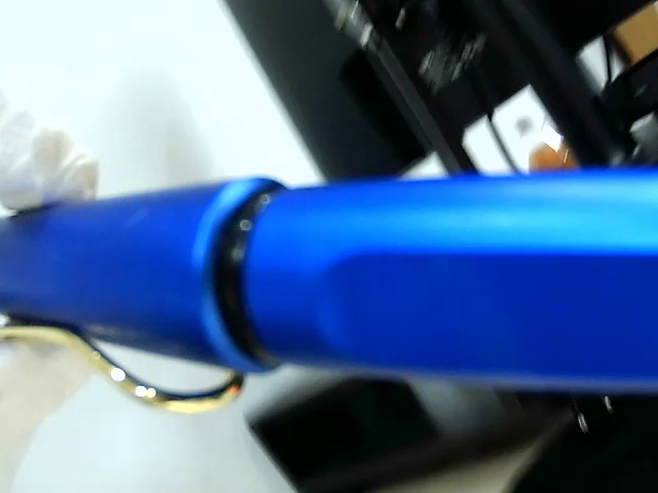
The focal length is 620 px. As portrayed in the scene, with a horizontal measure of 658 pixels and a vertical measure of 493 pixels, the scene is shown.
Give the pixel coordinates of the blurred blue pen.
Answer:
(432, 289)

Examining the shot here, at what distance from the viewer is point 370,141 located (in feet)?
1.79

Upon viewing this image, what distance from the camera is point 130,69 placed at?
25.19 inches

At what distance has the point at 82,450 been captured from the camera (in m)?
0.42

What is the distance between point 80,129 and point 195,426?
32.3 cm

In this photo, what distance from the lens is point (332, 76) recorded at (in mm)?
548

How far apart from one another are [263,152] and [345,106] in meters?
0.19

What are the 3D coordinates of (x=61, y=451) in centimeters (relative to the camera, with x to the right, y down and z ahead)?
(-23.5, 15.2, 40.9)

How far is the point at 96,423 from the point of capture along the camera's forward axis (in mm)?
441

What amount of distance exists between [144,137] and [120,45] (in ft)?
0.48

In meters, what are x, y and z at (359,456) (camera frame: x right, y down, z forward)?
(0.002, 0.162, 0.486)

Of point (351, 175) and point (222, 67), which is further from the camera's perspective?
point (222, 67)

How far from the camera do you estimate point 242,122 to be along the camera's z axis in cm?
71.1

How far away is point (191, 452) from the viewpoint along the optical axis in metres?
0.48

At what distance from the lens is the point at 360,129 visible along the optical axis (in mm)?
547

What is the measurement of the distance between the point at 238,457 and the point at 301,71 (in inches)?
14.54

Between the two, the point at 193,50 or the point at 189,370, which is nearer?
the point at 189,370
